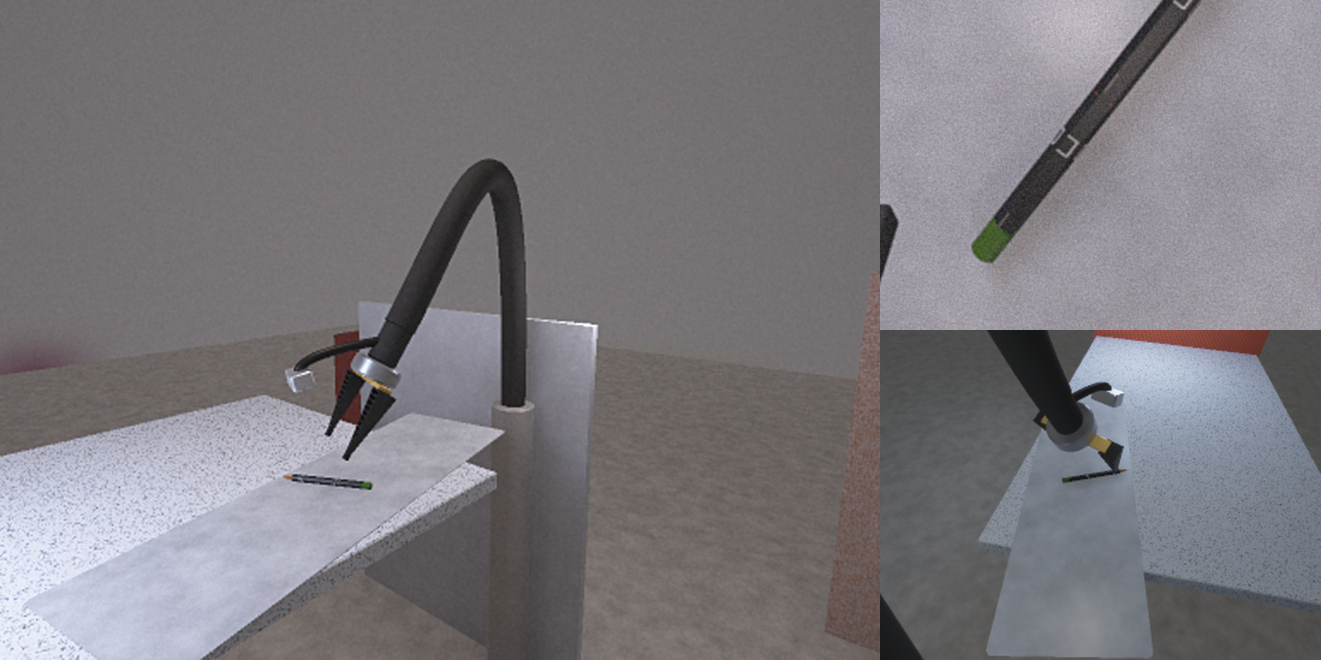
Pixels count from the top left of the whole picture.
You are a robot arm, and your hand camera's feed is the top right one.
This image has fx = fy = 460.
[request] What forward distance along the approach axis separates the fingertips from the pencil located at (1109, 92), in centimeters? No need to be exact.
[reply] 5 cm.
